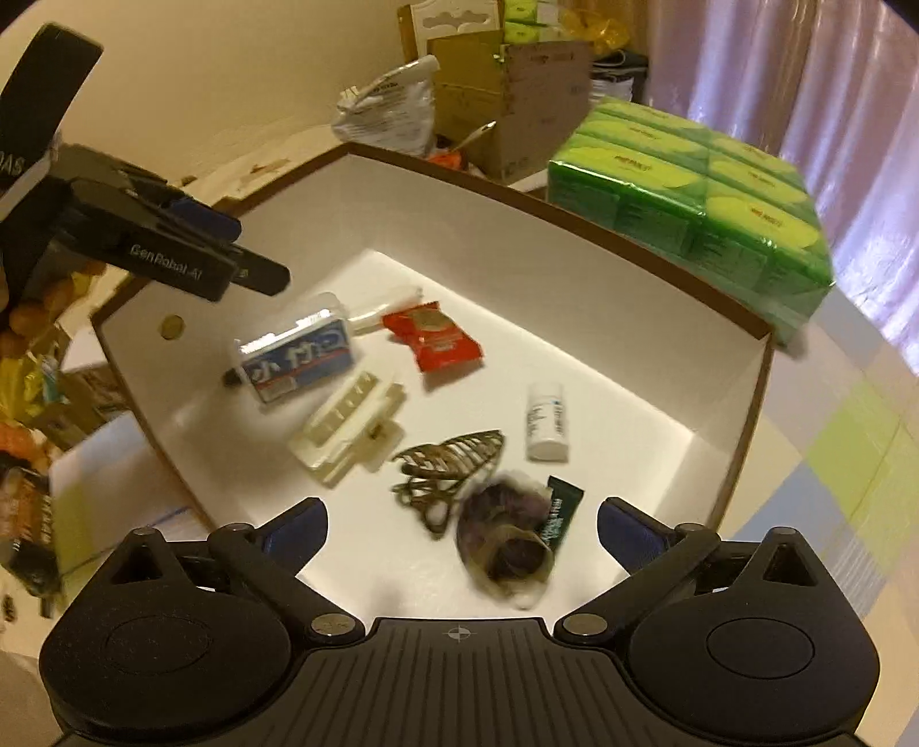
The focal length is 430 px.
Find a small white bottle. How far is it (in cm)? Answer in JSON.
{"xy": [546, 419], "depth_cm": 26.2}
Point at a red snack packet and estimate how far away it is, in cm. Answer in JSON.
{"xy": [436, 341], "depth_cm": 29.6}
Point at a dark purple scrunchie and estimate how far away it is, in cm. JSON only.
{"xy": [509, 543], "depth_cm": 21.0}
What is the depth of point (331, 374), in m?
0.31
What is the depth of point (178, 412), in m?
0.30
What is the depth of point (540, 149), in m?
1.04
